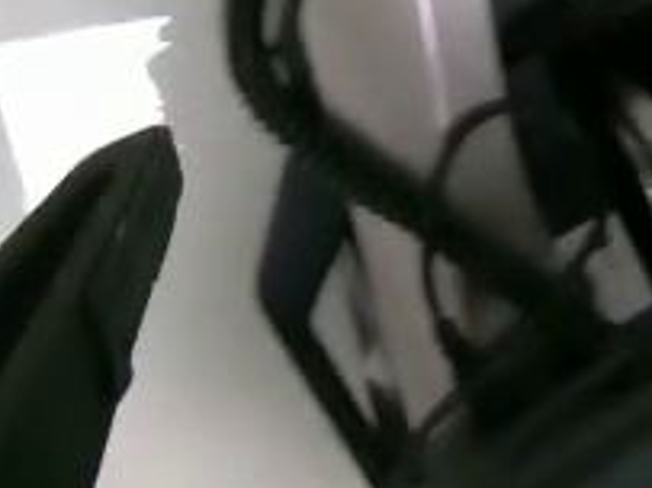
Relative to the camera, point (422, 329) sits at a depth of 51.1 cm.
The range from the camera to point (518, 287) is 47.9 cm.
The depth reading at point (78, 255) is 11.1 cm.
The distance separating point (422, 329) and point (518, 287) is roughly 5.6 cm.
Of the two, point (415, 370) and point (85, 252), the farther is point (415, 370).
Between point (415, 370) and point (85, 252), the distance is 41.6 cm.
